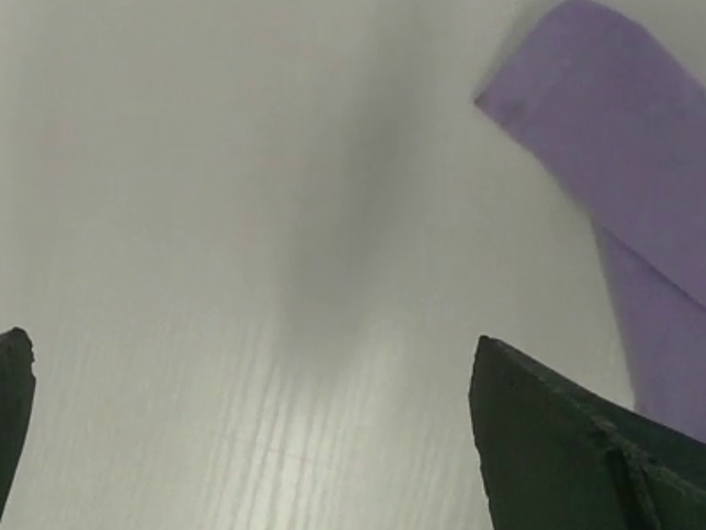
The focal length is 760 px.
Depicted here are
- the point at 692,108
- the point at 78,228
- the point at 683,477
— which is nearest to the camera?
the point at 683,477

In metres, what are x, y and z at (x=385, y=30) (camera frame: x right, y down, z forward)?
(0.011, -0.083, 0.272)

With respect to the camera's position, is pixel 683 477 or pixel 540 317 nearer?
pixel 683 477

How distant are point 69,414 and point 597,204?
207mm

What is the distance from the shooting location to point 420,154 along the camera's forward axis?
0.27 m

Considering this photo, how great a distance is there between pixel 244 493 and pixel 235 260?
0.09 m

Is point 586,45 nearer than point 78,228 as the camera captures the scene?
Yes

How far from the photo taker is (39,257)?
11.37 inches

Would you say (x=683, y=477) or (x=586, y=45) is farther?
(x=586, y=45)

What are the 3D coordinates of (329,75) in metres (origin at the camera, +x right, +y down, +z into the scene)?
(-0.009, -0.068, 0.275)

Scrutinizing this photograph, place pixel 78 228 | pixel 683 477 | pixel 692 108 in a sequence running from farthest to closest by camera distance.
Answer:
pixel 78 228
pixel 692 108
pixel 683 477

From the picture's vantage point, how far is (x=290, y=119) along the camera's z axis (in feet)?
0.91

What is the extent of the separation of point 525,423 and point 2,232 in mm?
240

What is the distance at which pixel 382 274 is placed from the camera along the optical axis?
273mm

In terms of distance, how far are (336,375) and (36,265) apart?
0.413 ft

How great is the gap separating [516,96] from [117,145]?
14.6 cm

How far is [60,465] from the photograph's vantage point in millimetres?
288

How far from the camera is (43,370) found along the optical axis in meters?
0.29

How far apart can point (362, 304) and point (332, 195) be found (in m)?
0.04

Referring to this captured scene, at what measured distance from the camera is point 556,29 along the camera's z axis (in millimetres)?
260

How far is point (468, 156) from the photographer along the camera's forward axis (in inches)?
10.58

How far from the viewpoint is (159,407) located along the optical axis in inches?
11.12

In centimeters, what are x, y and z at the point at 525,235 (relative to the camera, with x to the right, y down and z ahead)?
(5.7, -1.0, 26.6)
